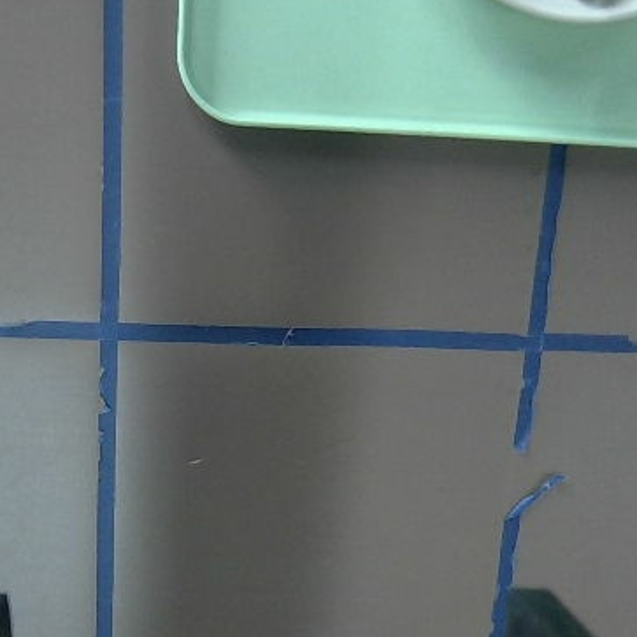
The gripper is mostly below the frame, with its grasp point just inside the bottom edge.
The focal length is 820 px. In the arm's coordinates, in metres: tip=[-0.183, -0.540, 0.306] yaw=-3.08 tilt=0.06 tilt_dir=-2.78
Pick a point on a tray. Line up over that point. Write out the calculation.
Tray: at (465, 65)
Where the gripper would land: (198, 379)
Error right in the image ≈ 0.142 m
Error up in the image ≈ 0.164 m
Image right, in the arm's axes = (cos(yaw), sin(yaw)) = (cos(-3.08), sin(-3.08)) = (-0.998, -0.062)
Image up, in the arm's axes = (-sin(yaw), cos(yaw)) = (0.062, -0.998)
Move = error right × image right + error up × image up = 0.142 × (-0.998, -0.062) + 0.164 × (0.062, -0.998) = (-0.132, -0.172) m
New position = tip + move = (-0.183, -0.540) + (-0.132, -0.172) = (-0.315, -0.712) m
Distance to move = √((-0.132)² + (-0.172)²) = 0.217 m
Lined up already (within 0.02 m)? 0.217 ≥ 0.02, so no
